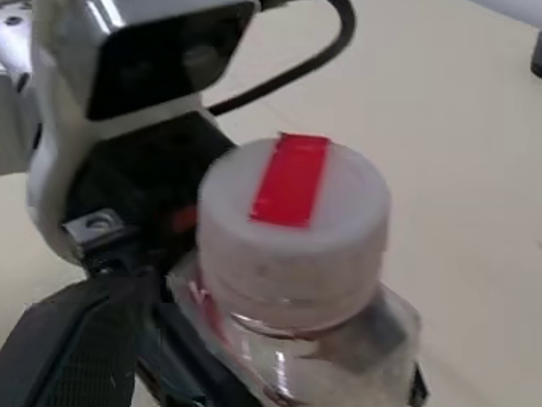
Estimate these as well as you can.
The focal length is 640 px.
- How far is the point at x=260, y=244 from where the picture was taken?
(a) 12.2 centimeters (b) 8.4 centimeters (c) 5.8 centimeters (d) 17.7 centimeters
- a
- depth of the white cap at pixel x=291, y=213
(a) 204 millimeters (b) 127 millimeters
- b
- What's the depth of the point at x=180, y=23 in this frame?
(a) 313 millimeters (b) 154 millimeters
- b
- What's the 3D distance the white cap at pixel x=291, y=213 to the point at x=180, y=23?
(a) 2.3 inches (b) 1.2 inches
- a
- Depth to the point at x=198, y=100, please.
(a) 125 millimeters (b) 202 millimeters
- b
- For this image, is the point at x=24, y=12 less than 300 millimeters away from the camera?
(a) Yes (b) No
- a
